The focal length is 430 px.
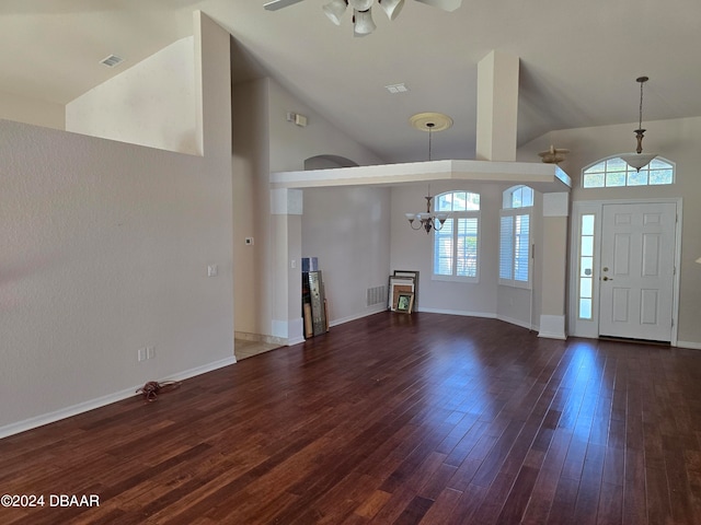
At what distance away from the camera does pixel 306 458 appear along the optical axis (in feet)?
9.76

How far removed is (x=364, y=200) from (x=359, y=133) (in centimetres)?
136

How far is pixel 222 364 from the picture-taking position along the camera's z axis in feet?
16.8

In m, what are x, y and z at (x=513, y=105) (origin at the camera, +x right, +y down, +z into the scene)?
(1.84, -1.78, 4.93)

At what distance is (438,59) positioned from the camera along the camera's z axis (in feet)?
16.7

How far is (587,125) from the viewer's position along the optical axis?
21.1 ft

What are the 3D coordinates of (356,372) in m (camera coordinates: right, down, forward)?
(0.07, 1.25, 4.92)

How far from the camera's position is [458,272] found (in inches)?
343

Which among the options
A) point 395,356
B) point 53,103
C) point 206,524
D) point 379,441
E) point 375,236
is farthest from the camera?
point 375,236

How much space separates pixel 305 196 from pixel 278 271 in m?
1.45

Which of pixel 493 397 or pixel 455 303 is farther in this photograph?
pixel 455 303

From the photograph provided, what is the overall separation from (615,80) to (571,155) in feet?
5.64

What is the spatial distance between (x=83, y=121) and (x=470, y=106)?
5.70 meters

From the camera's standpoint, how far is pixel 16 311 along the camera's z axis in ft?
10.9

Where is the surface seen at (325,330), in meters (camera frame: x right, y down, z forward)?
(-0.40, 1.10, 7.01)

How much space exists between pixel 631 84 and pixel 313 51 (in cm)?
376

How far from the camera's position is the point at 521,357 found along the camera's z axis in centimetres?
563

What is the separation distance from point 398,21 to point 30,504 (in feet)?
16.3

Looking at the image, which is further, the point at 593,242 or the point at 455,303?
the point at 455,303

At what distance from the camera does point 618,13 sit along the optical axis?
3.95 m

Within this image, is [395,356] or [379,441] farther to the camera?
[395,356]

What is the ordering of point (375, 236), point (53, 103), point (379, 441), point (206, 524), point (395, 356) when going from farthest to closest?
1. point (375, 236)
2. point (53, 103)
3. point (395, 356)
4. point (379, 441)
5. point (206, 524)

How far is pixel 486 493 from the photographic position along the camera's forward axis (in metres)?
2.59
